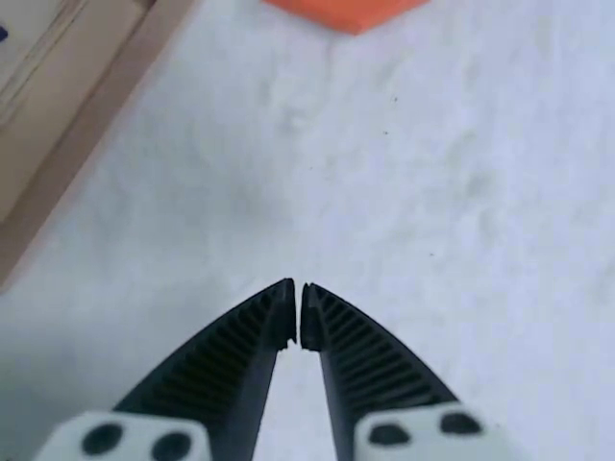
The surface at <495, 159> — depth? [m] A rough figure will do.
Roughly 0.17 meters.
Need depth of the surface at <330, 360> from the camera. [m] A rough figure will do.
Roughly 0.10 meters.
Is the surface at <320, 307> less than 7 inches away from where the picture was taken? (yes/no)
Yes.
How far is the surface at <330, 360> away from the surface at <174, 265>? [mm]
Roughly 81 millimeters.
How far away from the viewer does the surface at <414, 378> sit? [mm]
Roughly 89 millimeters.
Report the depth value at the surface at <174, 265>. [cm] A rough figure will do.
Roughly 15 centimeters.
